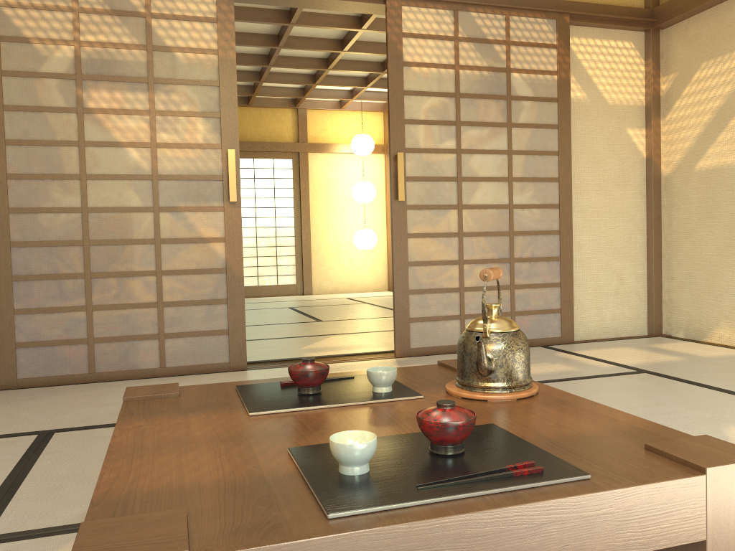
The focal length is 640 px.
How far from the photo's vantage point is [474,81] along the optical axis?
13.6 ft

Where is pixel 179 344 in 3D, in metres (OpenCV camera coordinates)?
(-1.08, 0.39, 3.66)

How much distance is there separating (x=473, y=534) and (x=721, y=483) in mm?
410

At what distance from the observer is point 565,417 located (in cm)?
127

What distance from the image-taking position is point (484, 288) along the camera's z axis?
1.45m

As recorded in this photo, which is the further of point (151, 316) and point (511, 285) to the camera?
point (511, 285)

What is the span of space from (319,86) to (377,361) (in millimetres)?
6175

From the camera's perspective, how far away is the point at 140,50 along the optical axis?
355 cm

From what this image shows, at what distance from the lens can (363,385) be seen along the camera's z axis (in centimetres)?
159

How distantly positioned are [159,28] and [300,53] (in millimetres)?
4174

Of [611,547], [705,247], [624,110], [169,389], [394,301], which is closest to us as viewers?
[611,547]

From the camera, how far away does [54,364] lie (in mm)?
3473

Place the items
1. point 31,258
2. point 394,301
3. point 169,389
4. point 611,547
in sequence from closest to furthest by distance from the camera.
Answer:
point 611,547, point 169,389, point 31,258, point 394,301

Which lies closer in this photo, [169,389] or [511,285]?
[169,389]

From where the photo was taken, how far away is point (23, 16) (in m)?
3.37

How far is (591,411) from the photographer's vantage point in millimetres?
1316

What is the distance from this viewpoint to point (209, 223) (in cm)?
369

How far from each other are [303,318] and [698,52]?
409cm

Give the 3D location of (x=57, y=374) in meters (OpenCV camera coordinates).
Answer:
(-1.70, 0.54, 3.48)

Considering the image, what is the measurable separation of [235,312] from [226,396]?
224 centimetres

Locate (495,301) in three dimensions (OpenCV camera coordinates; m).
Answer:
(0.86, 0.18, 4.26)

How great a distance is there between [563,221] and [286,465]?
3.72 metres

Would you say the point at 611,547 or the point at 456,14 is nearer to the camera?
the point at 611,547
